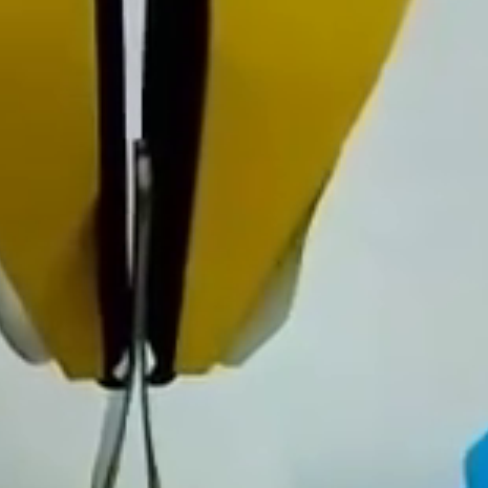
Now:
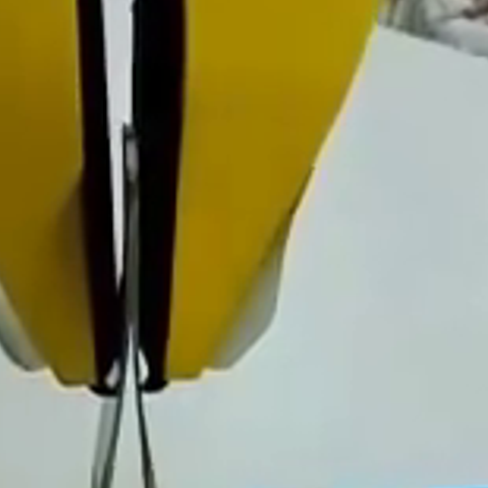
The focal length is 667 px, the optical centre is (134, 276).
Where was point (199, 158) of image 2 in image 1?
moved
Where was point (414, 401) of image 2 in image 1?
out of view
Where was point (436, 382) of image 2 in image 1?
out of view
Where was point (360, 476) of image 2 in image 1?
out of view
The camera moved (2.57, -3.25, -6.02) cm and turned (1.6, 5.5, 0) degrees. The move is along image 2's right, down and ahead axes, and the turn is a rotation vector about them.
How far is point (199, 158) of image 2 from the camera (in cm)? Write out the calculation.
Match in image 1: it moved, so can't triangulate
Depth by eye ≈ 6.1 cm
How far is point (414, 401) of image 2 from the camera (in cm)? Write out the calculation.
Match in image 1: out of view, so can't triangulate
Depth by eye ≈ 30.2 cm
